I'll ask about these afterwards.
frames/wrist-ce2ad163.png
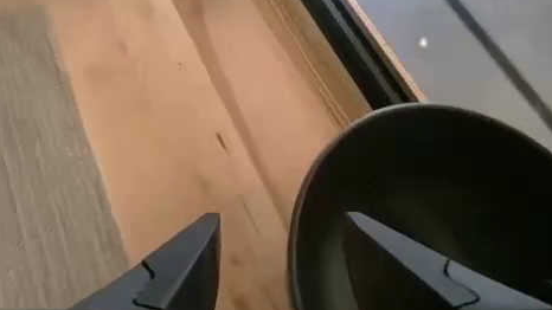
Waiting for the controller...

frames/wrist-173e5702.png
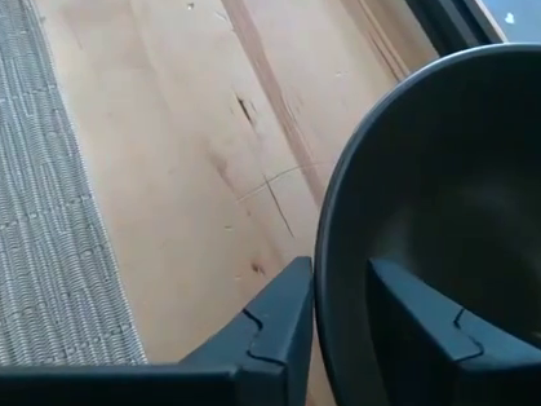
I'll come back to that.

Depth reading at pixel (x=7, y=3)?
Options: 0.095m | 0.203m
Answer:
0.203m
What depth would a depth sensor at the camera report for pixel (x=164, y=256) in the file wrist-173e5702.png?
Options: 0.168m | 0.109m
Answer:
0.168m
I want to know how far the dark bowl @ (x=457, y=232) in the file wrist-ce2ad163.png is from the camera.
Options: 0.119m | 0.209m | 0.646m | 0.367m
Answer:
0.209m
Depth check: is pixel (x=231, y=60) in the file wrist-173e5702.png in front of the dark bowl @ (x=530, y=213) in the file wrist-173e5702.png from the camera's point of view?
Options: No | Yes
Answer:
No
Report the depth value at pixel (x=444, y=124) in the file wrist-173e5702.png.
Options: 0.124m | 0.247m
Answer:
0.124m
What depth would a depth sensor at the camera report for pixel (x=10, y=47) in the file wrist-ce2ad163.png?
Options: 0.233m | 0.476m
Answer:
0.233m
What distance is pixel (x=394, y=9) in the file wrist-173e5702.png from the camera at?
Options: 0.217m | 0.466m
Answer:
0.217m
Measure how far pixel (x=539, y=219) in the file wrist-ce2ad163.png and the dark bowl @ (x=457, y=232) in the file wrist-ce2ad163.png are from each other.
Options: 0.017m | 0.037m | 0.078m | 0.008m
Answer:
0.037m
